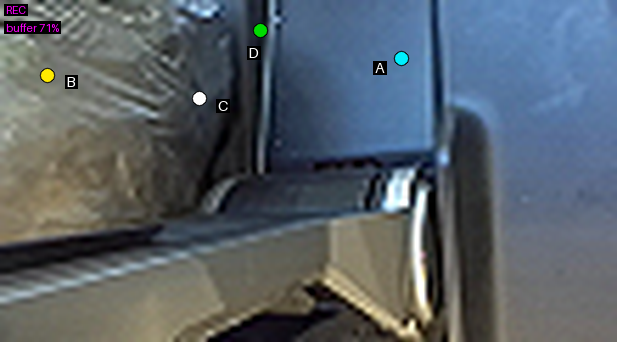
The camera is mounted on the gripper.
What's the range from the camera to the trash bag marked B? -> 30.6 cm
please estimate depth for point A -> 46.3 cm
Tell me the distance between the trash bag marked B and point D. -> 26.1 cm
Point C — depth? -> 40.4 cm
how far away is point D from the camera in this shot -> 52.7 cm
